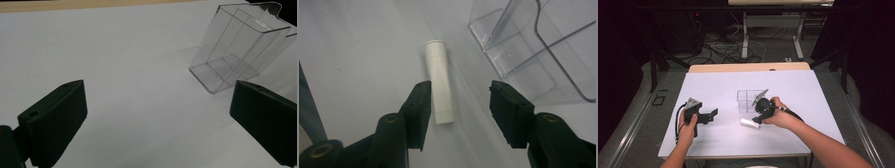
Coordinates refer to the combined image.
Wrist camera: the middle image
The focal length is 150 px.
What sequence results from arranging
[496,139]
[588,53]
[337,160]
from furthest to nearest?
[588,53]
[496,139]
[337,160]

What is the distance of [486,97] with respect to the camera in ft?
0.58

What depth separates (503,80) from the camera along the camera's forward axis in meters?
0.18

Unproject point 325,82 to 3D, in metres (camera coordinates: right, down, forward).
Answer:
(-0.146, -0.001, 0.181)

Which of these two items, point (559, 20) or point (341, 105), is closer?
point (341, 105)

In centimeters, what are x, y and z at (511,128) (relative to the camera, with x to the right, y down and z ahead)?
(3.1, 2.2, 7.4)

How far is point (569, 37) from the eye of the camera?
193 millimetres

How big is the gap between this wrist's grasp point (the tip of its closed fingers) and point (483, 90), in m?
0.08

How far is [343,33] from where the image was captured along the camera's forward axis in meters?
0.20

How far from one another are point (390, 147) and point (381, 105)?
0.14m

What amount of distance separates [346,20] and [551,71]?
27.0 cm

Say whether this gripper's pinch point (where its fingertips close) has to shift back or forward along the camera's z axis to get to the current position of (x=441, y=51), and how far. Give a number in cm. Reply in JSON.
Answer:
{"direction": "forward", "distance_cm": 5.4}

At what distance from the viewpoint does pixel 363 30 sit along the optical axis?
0.645ft

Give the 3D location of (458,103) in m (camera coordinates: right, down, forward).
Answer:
(0.013, 0.023, 0.177)

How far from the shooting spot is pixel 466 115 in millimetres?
174

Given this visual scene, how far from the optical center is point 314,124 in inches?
6.83

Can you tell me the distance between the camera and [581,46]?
0.19m

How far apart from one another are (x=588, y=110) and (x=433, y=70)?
18.4 cm

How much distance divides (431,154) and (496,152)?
0.233ft

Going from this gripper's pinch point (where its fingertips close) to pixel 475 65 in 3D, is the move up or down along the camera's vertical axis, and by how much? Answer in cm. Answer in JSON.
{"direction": "up", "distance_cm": 2.8}

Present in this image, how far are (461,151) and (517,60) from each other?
128mm

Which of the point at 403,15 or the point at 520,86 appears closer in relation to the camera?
the point at 520,86

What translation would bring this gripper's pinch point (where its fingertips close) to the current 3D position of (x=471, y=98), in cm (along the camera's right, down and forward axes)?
(1.9, 1.0, 6.6)

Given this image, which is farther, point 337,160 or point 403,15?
point 403,15

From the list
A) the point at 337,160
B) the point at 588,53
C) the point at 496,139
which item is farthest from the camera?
the point at 588,53

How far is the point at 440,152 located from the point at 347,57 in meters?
0.16

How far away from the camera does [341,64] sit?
0.19 meters
